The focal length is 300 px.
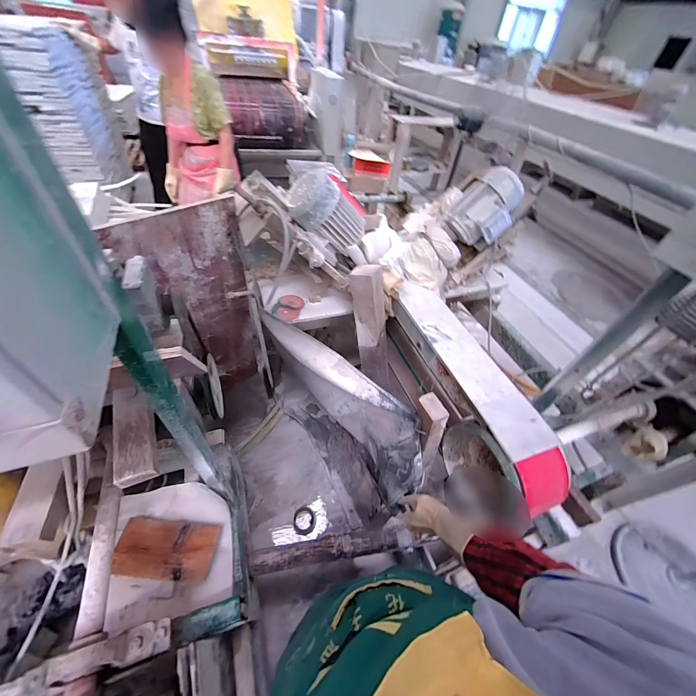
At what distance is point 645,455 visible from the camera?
947mm

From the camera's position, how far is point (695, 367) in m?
0.862

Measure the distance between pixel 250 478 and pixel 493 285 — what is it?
131.7cm

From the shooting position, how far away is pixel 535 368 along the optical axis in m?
1.317

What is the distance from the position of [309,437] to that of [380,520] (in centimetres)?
48.5

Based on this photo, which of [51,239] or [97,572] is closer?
[51,239]

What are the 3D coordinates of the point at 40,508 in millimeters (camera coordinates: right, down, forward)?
(-523, 274, 514)

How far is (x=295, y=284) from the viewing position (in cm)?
109.9

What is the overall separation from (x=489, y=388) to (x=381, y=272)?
1.510 ft

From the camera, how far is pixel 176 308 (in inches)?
27.11

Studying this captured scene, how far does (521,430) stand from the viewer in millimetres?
712

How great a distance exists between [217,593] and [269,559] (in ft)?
0.584

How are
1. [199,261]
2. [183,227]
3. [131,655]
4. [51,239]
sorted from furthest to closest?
[199,261]
[183,227]
[131,655]
[51,239]

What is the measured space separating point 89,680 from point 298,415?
0.998m

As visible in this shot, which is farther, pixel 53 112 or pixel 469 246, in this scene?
pixel 53 112

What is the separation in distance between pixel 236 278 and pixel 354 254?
1.589 ft

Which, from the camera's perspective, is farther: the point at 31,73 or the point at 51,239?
the point at 31,73

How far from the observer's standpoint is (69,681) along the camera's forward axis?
46.6cm

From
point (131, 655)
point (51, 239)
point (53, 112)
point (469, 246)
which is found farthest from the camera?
point (53, 112)

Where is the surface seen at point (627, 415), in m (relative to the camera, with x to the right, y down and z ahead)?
(0.931, 0.226, 1.006)

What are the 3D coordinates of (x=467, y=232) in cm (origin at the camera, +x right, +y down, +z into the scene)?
(41.5, -40.0, 104.2)

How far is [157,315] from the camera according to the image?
66.5 cm

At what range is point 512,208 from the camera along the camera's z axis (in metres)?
1.009
